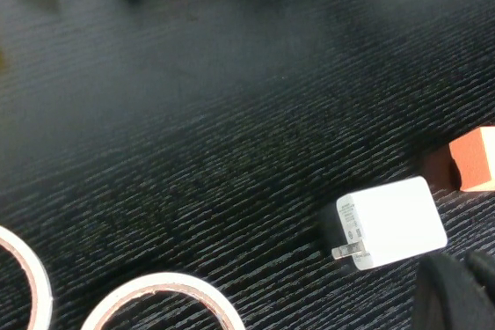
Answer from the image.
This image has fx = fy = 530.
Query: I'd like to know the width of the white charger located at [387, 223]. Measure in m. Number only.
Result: 0.047
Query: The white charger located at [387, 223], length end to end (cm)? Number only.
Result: 7.1
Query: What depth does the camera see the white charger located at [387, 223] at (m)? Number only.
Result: 0.323
